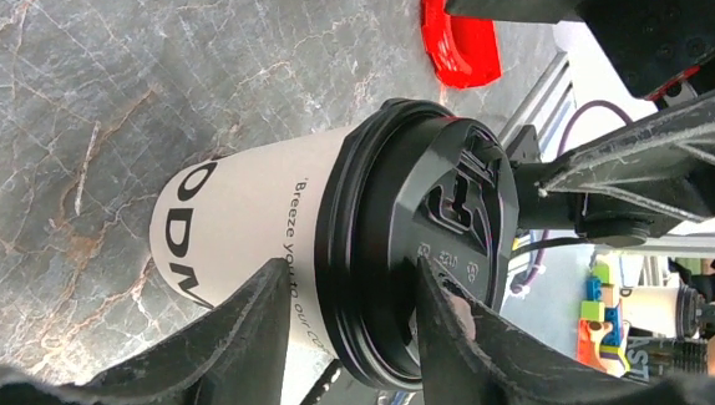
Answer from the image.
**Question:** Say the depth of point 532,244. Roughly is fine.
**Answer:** Approx. 0.51 metres

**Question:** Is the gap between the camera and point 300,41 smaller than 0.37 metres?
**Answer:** Yes

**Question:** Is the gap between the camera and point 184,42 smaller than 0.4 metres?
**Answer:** Yes

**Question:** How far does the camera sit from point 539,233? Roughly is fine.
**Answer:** Approx. 0.60 metres

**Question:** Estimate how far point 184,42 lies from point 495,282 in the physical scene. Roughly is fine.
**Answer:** Approx. 0.16 metres

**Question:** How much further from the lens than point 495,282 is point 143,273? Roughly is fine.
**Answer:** Approx. 0.03 metres

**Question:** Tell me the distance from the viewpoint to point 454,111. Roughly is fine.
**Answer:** Approx. 0.44 metres

